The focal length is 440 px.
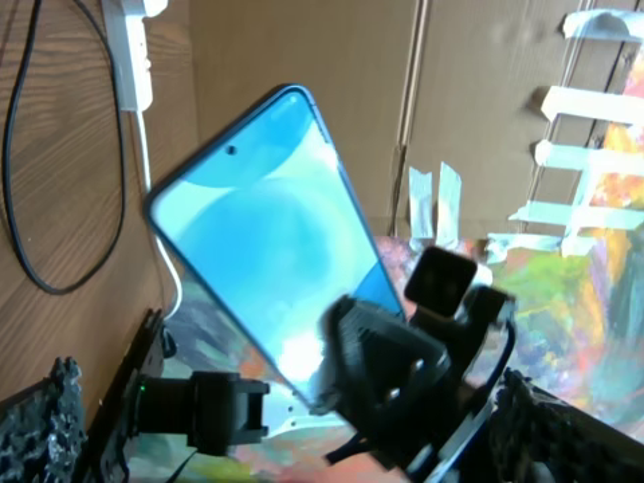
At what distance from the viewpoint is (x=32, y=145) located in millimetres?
327

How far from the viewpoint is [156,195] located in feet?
0.457

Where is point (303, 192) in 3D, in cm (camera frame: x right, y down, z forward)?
(-0.7, -2.0, 17.4)

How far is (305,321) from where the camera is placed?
0.653 ft

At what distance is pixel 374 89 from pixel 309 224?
77.6 centimetres

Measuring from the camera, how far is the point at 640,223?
107.9 cm

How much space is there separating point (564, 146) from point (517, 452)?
3.400 ft

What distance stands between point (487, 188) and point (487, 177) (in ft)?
0.086

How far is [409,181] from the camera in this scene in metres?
0.990

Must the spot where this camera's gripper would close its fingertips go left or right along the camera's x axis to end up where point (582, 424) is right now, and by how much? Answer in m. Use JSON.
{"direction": "right", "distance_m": 0.050}

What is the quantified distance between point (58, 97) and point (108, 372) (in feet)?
0.987

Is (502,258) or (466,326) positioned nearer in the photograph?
(466,326)

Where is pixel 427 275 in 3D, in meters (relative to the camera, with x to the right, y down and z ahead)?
(0.070, 0.023, 0.296)

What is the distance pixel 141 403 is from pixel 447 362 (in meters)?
0.363

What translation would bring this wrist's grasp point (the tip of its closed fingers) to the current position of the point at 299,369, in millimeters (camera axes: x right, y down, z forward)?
(-4, 27, 112)

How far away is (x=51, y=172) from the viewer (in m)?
0.354

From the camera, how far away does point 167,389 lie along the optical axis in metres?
0.474

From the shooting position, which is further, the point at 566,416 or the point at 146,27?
the point at 146,27

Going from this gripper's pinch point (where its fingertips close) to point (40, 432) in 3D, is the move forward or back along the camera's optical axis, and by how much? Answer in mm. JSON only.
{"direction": "back", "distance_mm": 18}

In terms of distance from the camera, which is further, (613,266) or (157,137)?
(613,266)

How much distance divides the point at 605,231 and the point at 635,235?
0.255 ft

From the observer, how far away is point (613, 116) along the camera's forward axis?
0.951m

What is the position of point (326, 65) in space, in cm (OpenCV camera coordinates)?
(0.8, -34.7, 85.9)

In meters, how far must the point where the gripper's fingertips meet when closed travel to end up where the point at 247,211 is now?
0.082

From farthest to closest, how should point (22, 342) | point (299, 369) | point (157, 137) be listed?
point (157, 137), point (22, 342), point (299, 369)

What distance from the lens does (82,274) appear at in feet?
1.356

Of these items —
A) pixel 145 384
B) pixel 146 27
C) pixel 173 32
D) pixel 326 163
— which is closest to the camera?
pixel 326 163
